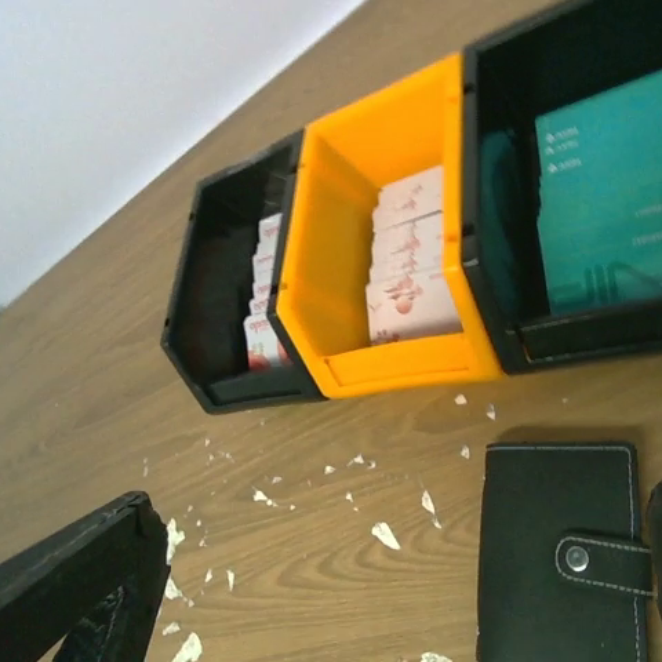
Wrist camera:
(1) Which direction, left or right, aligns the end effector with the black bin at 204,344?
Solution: left
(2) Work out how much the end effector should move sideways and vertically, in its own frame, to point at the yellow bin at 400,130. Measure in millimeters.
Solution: left 3 mm, then up 36 mm
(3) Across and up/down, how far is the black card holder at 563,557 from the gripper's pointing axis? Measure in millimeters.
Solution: right 70 mm, then down 123 mm
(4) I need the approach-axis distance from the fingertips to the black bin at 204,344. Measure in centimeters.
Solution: 28.6 cm
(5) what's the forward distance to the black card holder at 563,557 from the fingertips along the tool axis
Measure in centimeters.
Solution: 9.8 cm
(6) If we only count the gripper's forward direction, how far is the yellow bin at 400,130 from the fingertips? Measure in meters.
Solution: 0.295 m
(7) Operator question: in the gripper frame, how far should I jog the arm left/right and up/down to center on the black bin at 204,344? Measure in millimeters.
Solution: left 150 mm, then down 113 mm
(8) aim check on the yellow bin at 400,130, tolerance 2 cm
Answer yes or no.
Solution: no
